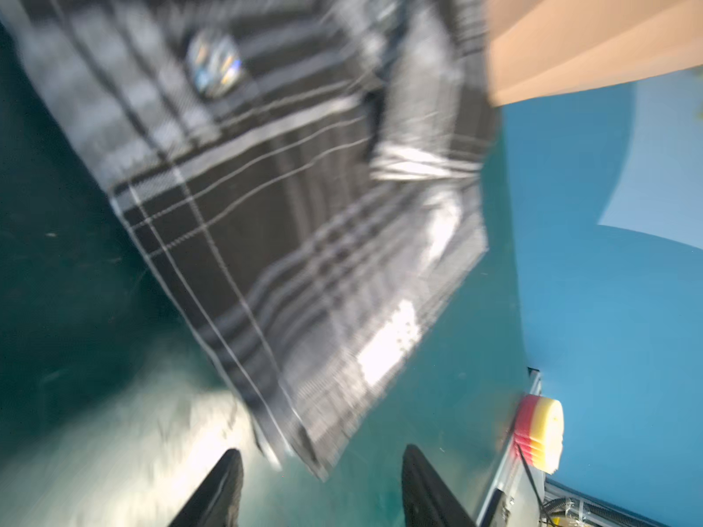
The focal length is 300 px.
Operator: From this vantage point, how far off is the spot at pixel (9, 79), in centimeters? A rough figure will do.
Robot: Depth: 7 centimeters.
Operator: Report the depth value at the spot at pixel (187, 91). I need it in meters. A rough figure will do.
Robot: About 0.09 meters.
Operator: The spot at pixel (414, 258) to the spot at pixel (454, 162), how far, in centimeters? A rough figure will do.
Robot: 7 centimeters or so.
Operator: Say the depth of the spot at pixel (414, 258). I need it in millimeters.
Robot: It's roughly 180 millimeters from the lens.
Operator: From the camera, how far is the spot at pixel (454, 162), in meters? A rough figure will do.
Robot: I'd estimate 0.20 meters.
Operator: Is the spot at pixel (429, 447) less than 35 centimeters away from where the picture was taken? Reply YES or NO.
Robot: YES.
